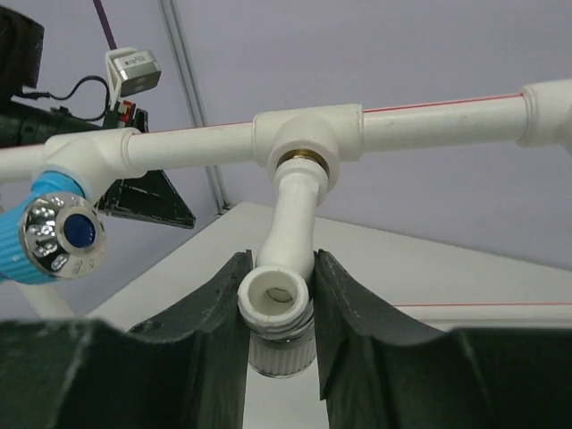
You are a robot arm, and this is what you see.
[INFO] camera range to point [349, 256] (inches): 27.5
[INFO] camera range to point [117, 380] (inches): 1.3
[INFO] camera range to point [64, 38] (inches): 24.6
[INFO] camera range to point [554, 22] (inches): 17.6
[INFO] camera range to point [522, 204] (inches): 22.9
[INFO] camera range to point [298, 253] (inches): 4.9
